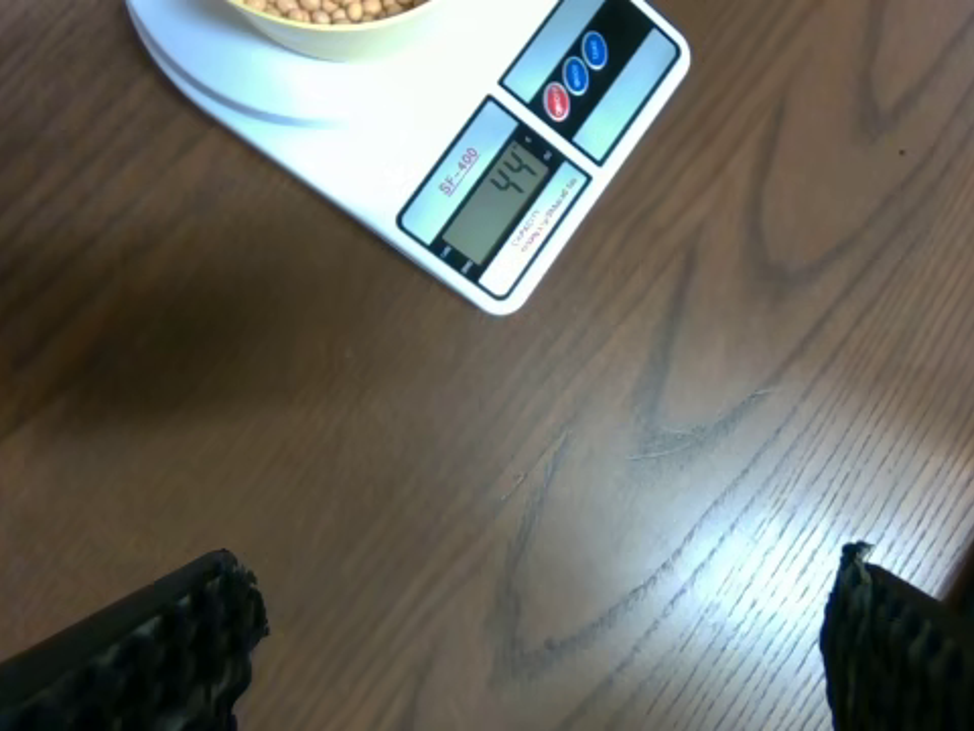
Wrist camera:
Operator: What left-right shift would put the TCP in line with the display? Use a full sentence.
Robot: The lateral move that lines the hand up with the display is 2cm left.
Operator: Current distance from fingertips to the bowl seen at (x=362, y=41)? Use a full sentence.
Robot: The gap from the gripper tips to the bowl is around 20cm.
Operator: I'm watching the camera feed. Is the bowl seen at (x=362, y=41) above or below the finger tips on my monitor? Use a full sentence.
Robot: In the photo, the bowl seen at (x=362, y=41) is above the finger tips.
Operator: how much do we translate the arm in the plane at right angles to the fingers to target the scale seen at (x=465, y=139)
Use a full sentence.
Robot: Aiming the tool tip at the scale without moving forward requires 3cm left and 4cm up.
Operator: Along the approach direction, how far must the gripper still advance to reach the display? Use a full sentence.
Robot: For the fingertips to be even with the display, the arm must advance 21cm.
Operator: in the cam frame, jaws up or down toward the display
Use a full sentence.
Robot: In the camera picture, the vertical way to aim at the display is up.
